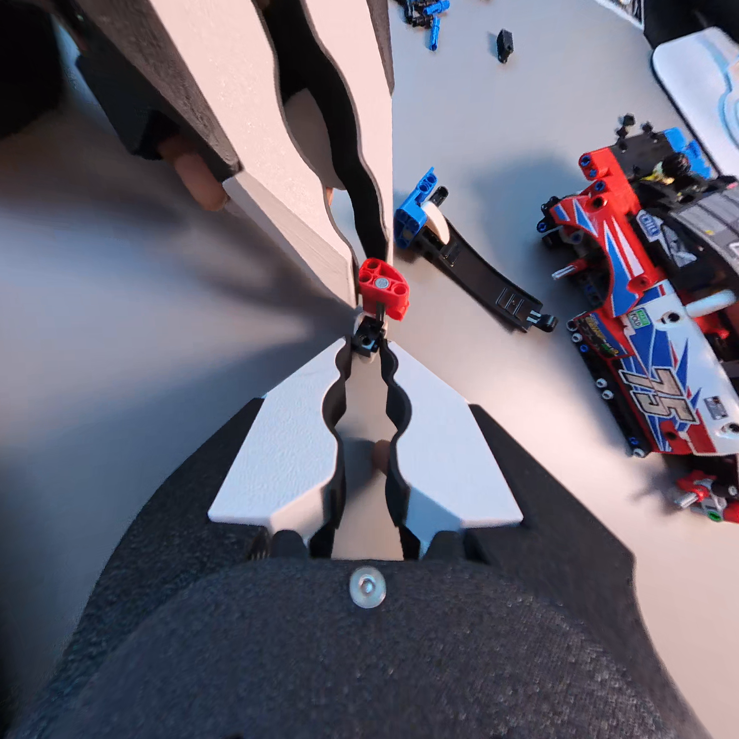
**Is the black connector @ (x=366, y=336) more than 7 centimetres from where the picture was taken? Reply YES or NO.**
YES.

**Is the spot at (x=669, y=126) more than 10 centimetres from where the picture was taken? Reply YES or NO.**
YES.

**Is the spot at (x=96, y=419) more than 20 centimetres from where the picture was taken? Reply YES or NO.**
NO.

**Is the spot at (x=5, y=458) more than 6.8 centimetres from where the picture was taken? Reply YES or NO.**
YES.

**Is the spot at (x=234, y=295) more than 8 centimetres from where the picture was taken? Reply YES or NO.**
YES.

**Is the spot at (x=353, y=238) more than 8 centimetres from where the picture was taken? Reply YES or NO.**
YES.

